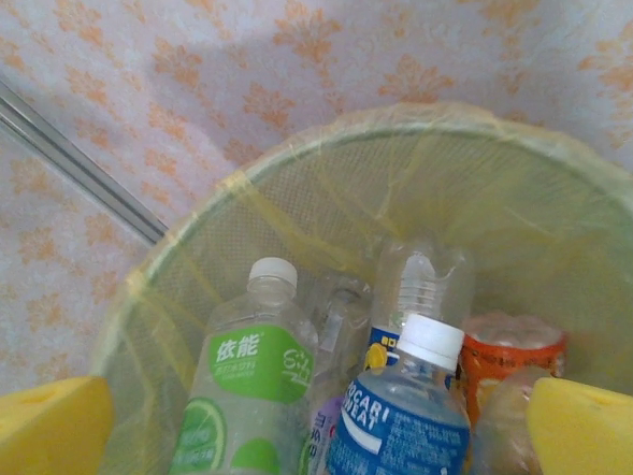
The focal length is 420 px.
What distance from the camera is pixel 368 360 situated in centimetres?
27.2

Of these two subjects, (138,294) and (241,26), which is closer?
(138,294)

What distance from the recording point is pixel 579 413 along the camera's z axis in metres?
0.08

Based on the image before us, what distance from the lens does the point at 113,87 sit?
0.45 metres

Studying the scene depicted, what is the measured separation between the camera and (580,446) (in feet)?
0.25

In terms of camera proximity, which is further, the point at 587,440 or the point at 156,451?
the point at 156,451

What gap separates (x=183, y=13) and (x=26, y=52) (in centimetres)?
22.9

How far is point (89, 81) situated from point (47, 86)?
2.92 inches

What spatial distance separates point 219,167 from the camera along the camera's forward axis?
520 millimetres

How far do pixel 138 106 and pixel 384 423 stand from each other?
42.9 centimetres

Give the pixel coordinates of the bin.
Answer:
[529,231]

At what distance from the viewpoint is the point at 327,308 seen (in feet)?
1.11

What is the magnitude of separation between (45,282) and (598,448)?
26.52 inches

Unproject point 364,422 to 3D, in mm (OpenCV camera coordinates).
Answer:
(22, 86, 193)

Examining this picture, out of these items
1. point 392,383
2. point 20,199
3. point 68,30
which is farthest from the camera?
point 20,199

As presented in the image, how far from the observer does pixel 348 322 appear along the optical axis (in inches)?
13.30

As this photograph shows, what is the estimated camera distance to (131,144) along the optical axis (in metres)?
0.54

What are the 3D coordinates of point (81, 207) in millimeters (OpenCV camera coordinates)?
(-353, -44, 628)
